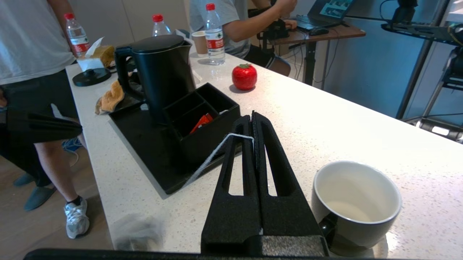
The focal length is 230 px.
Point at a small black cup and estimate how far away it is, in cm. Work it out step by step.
Location: (356, 202)
Opposite edges: (343, 243), (365, 165)
Apparent span = sqrt((365 - 343)^2 + (243 - 165)^2) = 81 px
Physical span: about 9.8 cm
Depth = focal length * physical span / apparent span = 230 * 9.8 / 81 = 27.8 cm
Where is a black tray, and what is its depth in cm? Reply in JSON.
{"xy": [144, 155], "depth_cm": 50.0}
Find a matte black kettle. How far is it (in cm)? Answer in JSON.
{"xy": [158, 72], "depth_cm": 51.2}
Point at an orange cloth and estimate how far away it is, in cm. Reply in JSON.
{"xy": [110, 97], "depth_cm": 70.5}
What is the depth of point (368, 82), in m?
1.589
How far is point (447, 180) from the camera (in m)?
0.371
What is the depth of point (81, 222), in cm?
128.9
